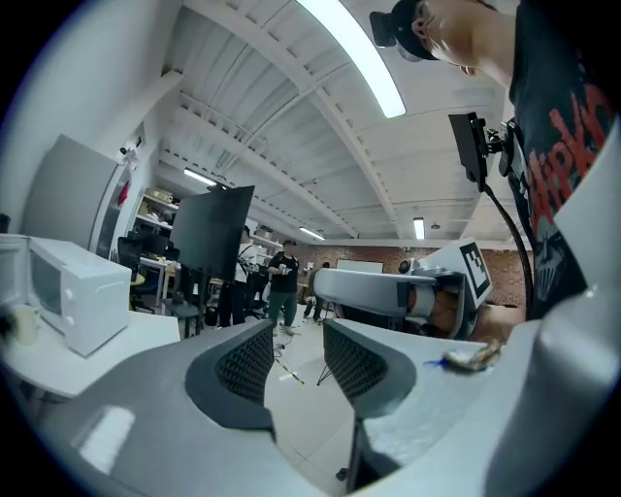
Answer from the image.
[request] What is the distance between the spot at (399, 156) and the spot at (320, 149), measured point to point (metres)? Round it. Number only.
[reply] 1.2
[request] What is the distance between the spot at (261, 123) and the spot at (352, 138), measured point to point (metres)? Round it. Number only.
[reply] 1.3
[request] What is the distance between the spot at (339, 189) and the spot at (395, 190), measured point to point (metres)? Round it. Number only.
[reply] 1.2
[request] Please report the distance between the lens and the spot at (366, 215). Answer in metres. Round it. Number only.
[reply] 3.8
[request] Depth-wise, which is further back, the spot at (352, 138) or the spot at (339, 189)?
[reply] spot at (339, 189)
